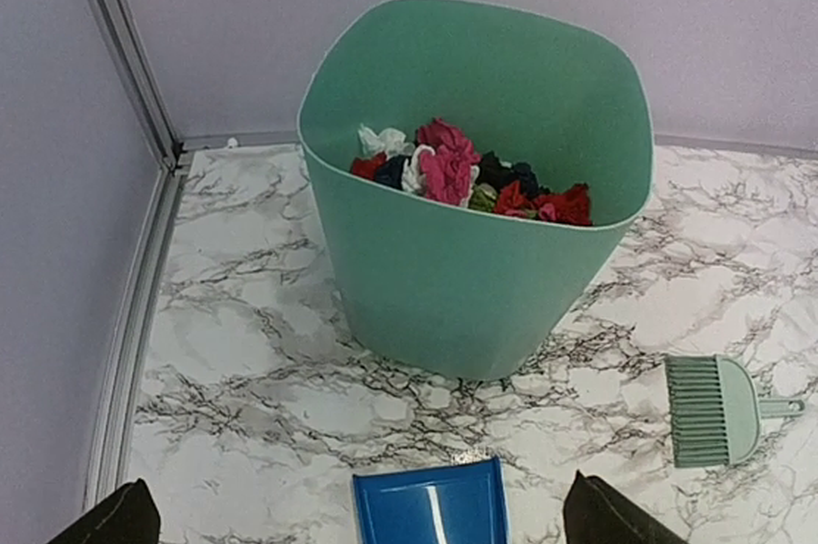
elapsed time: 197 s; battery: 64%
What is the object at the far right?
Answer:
a small green brush
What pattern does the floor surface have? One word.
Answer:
marble
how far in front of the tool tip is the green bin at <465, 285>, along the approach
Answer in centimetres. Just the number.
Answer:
19.0
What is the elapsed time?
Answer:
197 s
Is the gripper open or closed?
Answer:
open
